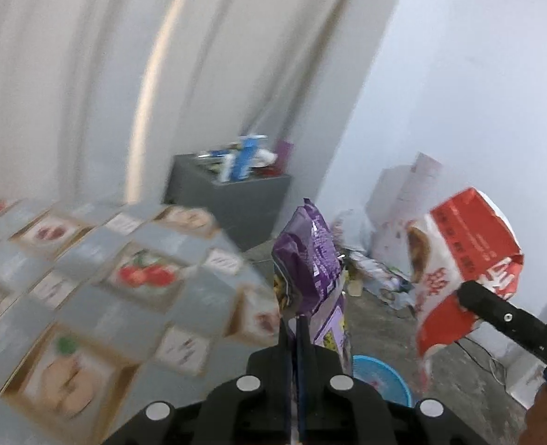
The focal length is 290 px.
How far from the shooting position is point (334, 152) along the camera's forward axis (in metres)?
1.310

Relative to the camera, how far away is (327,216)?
1.536m

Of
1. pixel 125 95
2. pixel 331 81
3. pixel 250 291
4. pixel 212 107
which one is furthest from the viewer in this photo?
pixel 331 81

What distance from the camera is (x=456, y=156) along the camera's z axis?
1.327 metres

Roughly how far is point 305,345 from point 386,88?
1488 mm

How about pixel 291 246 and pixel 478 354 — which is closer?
pixel 291 246

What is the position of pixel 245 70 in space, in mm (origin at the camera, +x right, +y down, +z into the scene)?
(-128, -677, 1142)

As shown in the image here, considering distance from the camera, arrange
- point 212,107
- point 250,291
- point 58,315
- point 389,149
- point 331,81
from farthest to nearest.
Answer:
point 389,149, point 331,81, point 212,107, point 250,291, point 58,315

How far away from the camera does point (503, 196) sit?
116.5cm

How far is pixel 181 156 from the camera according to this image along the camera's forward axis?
1.116 metres

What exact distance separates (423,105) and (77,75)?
169.9 cm

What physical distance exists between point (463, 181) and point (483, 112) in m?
0.432

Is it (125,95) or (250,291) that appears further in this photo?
(125,95)

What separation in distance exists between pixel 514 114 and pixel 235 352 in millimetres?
1727

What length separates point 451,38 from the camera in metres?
1.203

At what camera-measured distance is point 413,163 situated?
1401 mm

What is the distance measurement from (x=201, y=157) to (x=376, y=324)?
1028mm

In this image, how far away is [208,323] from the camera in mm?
337

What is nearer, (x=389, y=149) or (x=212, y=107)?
(x=212, y=107)

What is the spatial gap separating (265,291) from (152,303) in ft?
0.576

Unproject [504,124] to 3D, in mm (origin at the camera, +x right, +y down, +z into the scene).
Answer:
(1229, -586, 1117)

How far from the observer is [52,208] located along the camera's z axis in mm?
431

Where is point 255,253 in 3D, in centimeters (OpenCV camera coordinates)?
(-8.8, 14.4, 135.7)
